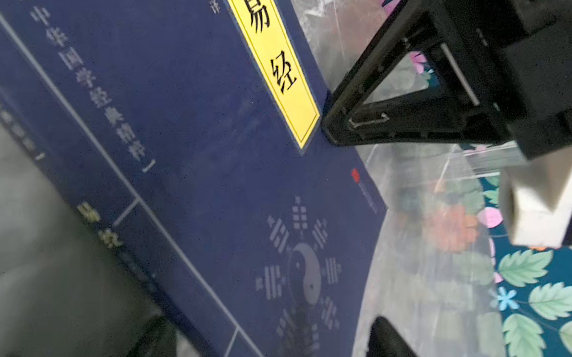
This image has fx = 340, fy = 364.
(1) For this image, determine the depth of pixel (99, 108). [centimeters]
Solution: about 7.9 cm
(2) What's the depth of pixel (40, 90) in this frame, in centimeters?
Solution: about 6.9 cm
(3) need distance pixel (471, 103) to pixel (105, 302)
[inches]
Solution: about 5.3 in
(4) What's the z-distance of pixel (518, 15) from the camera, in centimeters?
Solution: about 9.0 cm
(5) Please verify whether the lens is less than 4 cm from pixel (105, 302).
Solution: no
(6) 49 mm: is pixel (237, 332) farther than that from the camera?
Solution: yes
